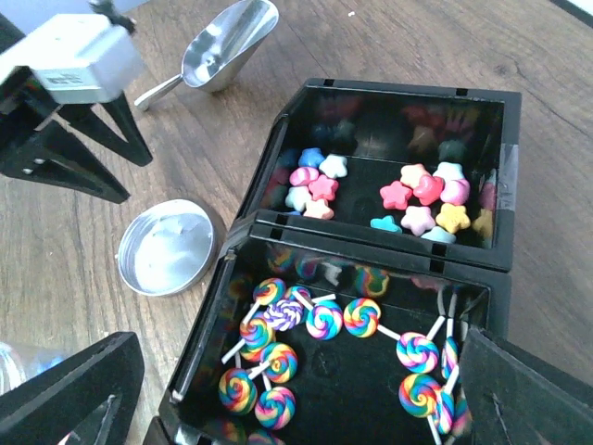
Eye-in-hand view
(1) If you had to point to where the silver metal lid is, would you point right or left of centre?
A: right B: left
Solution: B
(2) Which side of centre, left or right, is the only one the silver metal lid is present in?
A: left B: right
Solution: A
